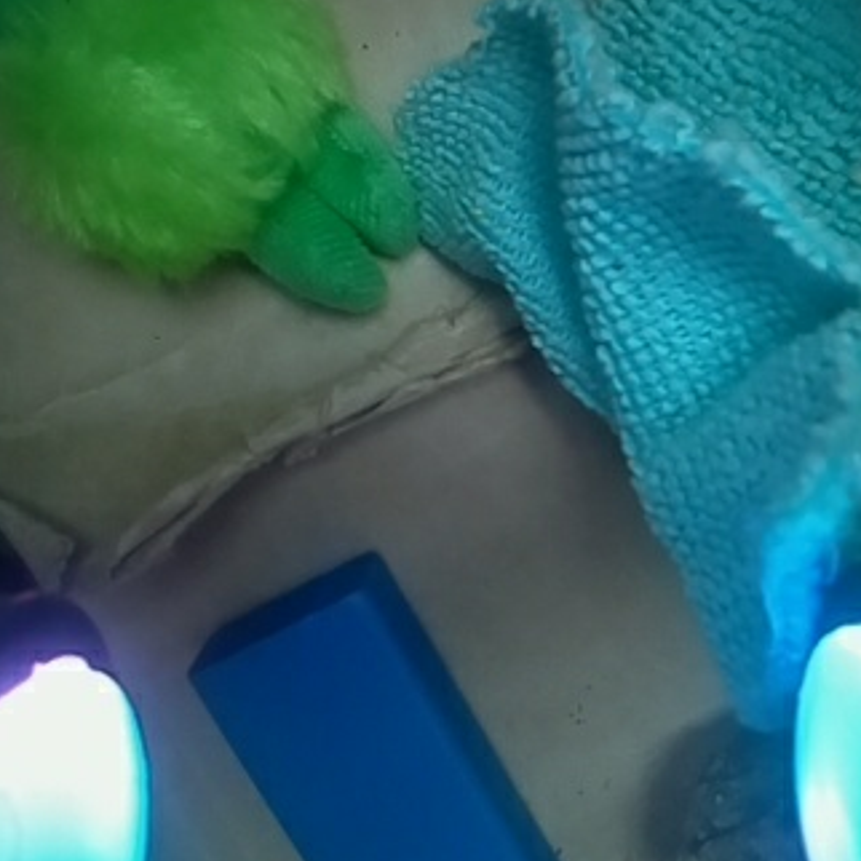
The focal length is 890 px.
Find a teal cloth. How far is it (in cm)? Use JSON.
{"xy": [696, 156], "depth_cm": 7.5}
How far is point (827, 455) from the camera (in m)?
0.072
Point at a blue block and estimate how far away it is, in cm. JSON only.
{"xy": [330, 691], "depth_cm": 12.7}
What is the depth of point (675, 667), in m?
0.135
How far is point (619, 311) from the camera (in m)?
0.089
